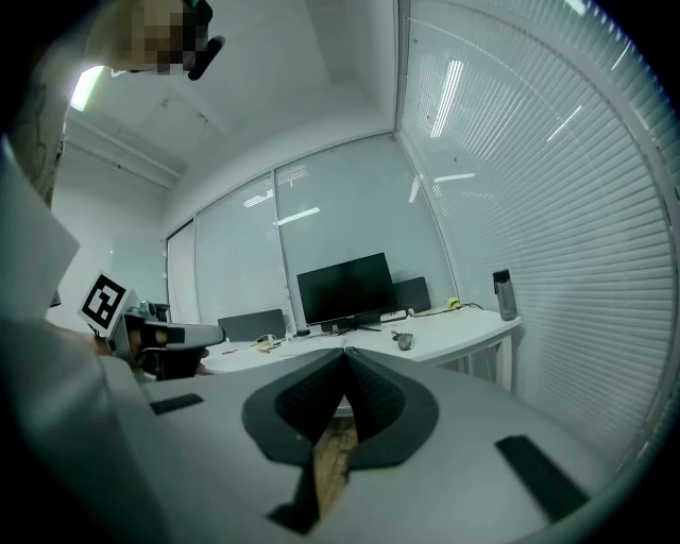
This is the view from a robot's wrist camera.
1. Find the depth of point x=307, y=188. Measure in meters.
About 1.35 m
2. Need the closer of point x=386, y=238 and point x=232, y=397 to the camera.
Point x=232, y=397
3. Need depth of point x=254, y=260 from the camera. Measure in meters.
About 1.38 m
